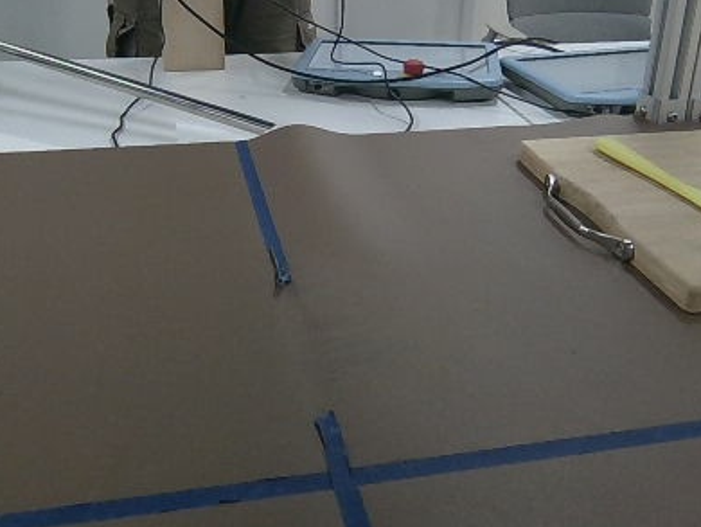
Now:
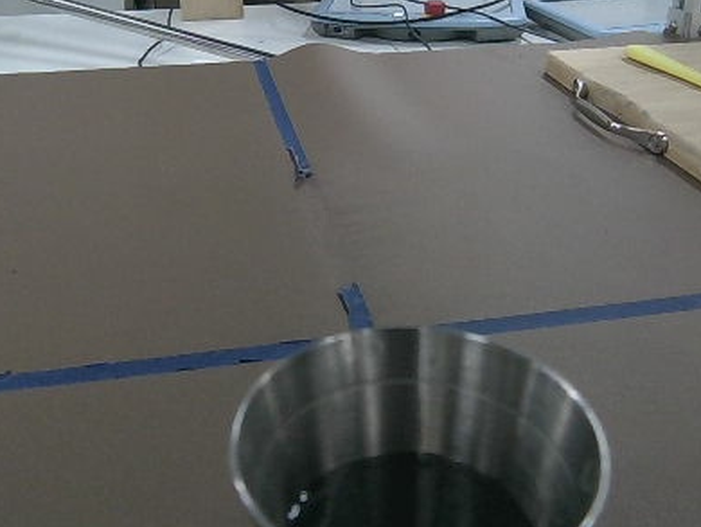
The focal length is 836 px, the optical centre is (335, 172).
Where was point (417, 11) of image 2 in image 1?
[396, 70]
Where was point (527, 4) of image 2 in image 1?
[503, 63]
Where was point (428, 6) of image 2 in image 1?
[407, 65]
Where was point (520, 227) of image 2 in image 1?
[492, 345]
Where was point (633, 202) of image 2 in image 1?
[600, 317]
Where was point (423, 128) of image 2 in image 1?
[400, 225]
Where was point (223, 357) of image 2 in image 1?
[204, 496]
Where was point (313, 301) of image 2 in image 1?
[291, 431]
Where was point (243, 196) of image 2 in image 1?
[224, 305]
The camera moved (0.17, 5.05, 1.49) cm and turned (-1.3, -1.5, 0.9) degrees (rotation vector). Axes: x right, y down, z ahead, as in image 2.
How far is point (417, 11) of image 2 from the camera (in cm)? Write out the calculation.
In image 1: (396, 70)
Lens distortion: small
Corrected for the turn = (396, 70) rotated by (1.3, 1.5, -0.9) degrees = (417, 49)
Disparity in y = 49 - 11 = 38 px
Pixels from centre = 49 - 172 = -123 px
Depth = (focal length × move down - pixels from centre × move ahead) / disparity = (836 × 5.05 - (-123) × 1.49) / 38 = (4221.8 - (-183.27)) / 38 = 4405.07 / 38 = 115.9 cm
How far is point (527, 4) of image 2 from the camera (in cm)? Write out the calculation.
In image 1: (503, 63)
Lens distortion: small
Corrected for the turn = (503, 63) rotated by (1.3, 1.5, -0.9) degrees = (525, 40)
Disparity in y = 40 - 4 = 36 px
Pixels from centre = 40 - 172 = -132 px
Depth = (focal length × move down - pixels from centre × move ahead) / disparity = (836 × 5.05 - (-132) × 1.49) / 36 = (4221.8 - (-196.68)) / 36 = 4418.48 / 36 = 122.7 cm
